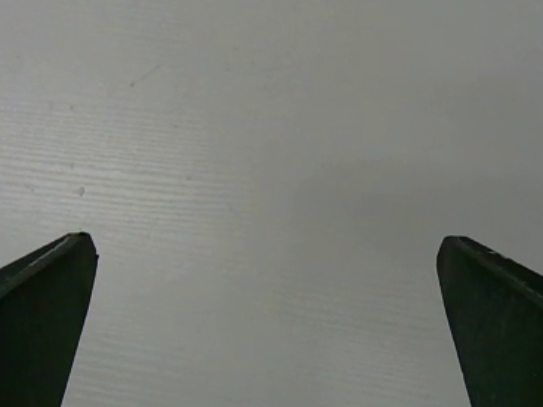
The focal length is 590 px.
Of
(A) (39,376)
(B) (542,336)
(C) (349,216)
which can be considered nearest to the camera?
(B) (542,336)

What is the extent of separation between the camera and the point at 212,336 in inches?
11.30

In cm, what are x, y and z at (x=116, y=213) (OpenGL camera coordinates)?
(-8.1, -0.5, -30.4)

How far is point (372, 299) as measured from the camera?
0.962 ft

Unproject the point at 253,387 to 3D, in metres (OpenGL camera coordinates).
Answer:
(-0.008, -0.086, -0.281)

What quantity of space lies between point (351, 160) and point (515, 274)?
20.5 cm

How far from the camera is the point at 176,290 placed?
0.293m

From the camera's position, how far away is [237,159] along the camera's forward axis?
31.4 cm

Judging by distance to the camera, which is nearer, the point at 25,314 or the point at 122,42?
the point at 25,314

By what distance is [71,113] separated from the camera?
1.050ft

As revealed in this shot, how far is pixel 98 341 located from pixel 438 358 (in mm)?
164

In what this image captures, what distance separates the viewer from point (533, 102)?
0.325 m

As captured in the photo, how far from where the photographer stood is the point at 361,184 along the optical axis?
31.0cm

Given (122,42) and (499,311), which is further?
(122,42)

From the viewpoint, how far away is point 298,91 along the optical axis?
32.6 cm

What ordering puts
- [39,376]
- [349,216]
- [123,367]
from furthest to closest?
[349,216]
[123,367]
[39,376]

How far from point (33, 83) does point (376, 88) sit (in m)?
0.195

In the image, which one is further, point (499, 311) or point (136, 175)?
point (136, 175)

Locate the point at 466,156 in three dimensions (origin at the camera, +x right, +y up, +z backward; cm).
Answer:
(10.6, 2.6, -31.5)

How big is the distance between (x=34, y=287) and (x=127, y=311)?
0.181 m

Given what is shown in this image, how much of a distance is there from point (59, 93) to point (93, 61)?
0.027 m

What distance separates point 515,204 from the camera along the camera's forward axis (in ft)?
1.010

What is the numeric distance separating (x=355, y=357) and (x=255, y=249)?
72mm
